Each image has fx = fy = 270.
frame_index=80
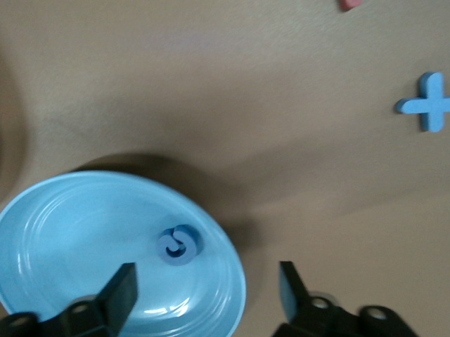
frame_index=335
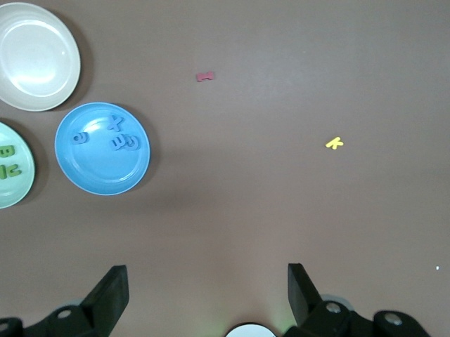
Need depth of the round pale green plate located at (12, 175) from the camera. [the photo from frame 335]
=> 59.0cm
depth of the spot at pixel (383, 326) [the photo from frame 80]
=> 9.2cm
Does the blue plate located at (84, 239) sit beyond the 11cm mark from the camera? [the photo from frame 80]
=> yes
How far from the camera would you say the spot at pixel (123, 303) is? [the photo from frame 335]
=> 14.2cm
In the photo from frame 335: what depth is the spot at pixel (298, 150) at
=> 60.2cm
